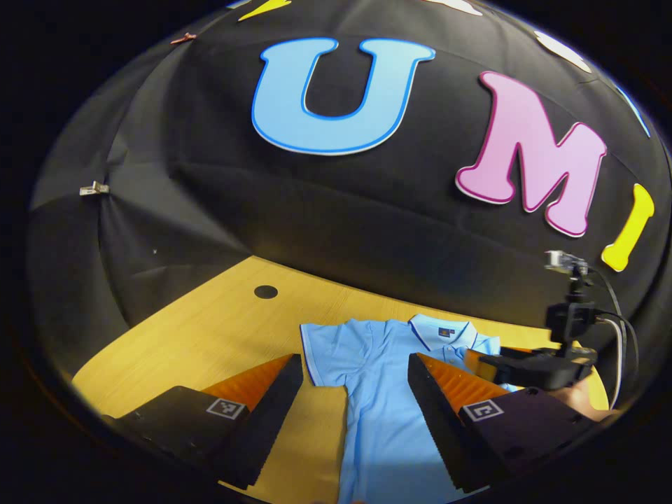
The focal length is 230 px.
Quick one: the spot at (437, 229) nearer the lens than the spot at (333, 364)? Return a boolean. False
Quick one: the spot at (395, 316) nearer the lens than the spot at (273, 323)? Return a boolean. False
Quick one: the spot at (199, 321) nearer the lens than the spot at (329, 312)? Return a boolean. True
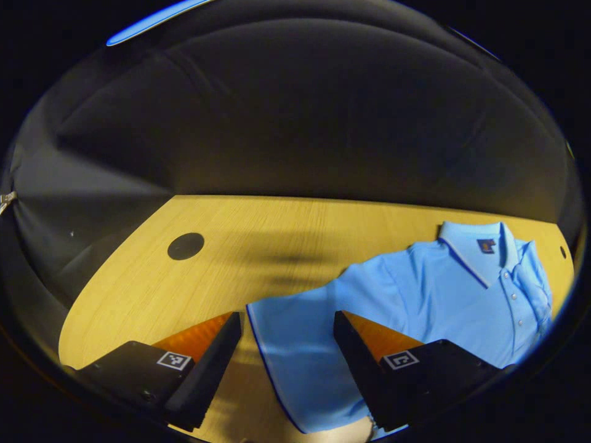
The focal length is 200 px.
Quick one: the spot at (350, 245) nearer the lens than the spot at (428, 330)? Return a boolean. False
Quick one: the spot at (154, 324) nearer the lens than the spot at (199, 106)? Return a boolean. True
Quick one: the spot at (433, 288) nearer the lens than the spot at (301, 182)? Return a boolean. True
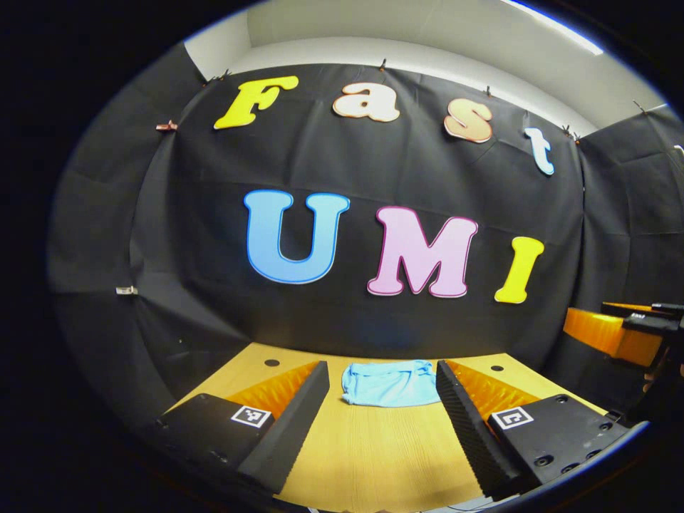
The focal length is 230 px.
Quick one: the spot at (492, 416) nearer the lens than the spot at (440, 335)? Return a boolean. True
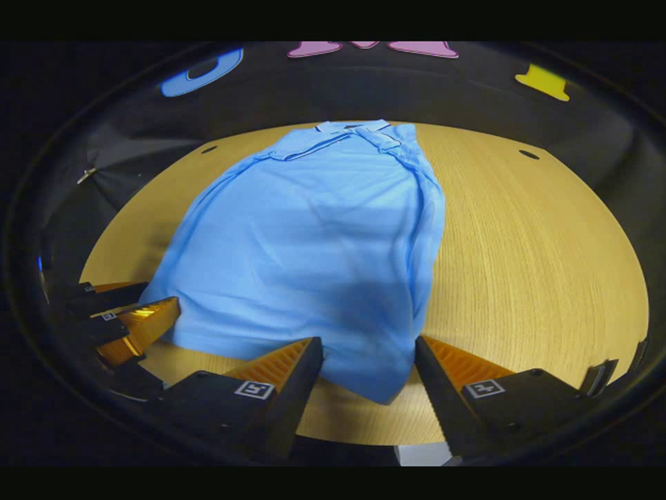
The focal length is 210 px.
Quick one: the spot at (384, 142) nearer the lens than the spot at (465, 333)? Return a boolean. False
